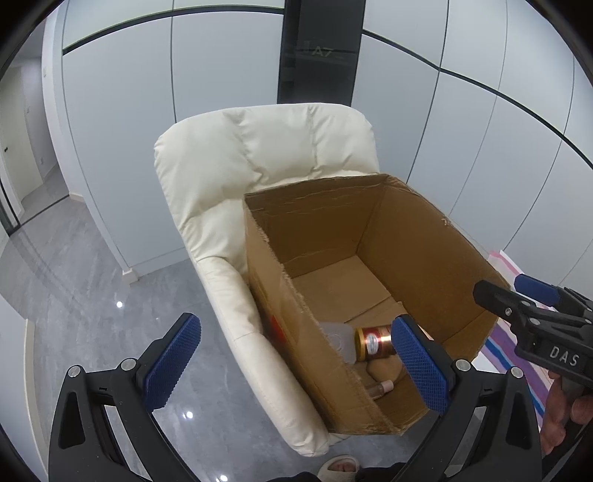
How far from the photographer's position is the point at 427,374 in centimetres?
6.5

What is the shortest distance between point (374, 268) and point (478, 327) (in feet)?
0.89

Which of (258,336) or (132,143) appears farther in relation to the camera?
(132,143)

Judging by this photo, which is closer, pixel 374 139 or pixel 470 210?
pixel 374 139

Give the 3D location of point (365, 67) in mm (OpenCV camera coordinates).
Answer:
(322, -825, 744)

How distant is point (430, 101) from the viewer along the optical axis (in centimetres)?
106.6

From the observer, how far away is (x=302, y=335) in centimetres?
20.4

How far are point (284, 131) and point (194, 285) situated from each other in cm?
75.6

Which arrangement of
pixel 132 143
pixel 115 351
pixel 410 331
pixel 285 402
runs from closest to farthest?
pixel 410 331 → pixel 285 402 → pixel 132 143 → pixel 115 351

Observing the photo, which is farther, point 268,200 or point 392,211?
point 392,211

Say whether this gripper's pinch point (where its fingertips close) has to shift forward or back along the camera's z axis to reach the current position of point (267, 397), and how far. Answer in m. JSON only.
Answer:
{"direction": "forward", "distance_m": 0.078}

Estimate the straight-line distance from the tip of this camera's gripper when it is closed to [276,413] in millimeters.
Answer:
156

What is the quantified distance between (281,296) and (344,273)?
27.9 cm

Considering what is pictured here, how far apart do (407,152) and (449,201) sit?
443mm

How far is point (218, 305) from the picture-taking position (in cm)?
29.3

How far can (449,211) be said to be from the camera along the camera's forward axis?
4.281 feet

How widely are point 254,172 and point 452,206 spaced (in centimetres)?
144.3

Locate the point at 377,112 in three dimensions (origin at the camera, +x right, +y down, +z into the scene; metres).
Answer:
(0.432, -0.714, 0.970)

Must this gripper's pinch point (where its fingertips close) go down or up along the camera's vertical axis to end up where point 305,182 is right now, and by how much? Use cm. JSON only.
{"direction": "up", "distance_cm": 13.0}

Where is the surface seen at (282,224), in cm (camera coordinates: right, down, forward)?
(-1.8, -4.0, 34.7)

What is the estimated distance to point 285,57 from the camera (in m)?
0.59

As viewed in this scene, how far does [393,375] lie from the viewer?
31.9cm

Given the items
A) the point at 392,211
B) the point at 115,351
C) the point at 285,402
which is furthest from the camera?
the point at 115,351

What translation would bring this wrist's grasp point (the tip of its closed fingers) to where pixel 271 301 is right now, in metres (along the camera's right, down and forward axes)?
(-0.028, 0.028, 0.144)

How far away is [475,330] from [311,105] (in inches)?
21.28

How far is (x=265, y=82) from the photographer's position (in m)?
0.64

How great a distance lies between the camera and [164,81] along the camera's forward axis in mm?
467
